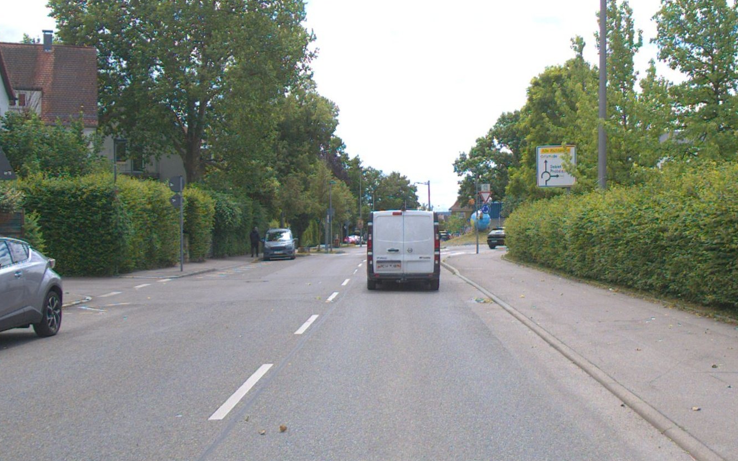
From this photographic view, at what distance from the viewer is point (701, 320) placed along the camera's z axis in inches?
519

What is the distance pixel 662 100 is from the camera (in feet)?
71.3

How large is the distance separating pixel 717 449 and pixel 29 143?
1266 inches

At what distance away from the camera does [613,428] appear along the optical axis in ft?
22.4

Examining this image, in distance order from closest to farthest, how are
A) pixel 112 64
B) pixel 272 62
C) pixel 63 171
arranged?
pixel 63 171 → pixel 272 62 → pixel 112 64

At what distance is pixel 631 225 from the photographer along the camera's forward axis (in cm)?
1904

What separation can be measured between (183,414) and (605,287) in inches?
564

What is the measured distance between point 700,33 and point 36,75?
41.3 m

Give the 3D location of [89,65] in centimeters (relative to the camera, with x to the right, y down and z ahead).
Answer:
(-1636, -921, 5369)

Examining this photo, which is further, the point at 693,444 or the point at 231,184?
the point at 231,184

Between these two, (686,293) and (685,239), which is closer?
(685,239)

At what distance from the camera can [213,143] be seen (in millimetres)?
64633

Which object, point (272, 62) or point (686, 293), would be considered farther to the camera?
point (272, 62)

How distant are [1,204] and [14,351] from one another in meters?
10.6

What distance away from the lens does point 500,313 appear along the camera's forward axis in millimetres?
15764

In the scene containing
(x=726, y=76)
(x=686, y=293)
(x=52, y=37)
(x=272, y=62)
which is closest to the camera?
(x=686, y=293)

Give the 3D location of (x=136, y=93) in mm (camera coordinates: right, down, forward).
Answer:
(-15247, -8596, 59978)

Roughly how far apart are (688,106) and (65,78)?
40.6 metres

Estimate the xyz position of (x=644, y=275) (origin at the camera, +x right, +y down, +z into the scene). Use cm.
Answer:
(591, 92, 1886)

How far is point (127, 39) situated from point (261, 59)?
1505 cm

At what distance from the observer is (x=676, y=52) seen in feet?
68.2

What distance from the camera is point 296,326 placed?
13.7 metres

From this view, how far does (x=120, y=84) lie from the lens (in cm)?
6111
